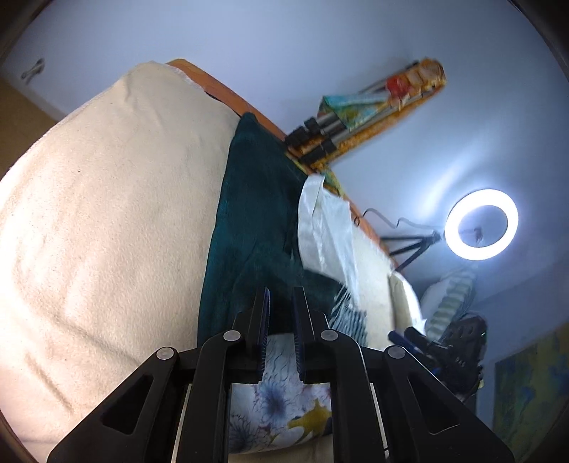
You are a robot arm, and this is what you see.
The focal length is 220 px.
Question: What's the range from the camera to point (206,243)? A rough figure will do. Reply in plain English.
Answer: The camera is separated from point (206,243) by 17cm.

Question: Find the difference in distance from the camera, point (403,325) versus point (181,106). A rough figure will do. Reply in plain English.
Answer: From the viewpoint, point (403,325) is farther than point (181,106) by approximately 25cm.

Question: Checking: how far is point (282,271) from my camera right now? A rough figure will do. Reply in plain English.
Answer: The picture puts point (282,271) at a depth of 21cm.

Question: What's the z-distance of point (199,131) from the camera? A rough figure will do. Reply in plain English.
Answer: Measured from the camera, point (199,131) is 21cm away.

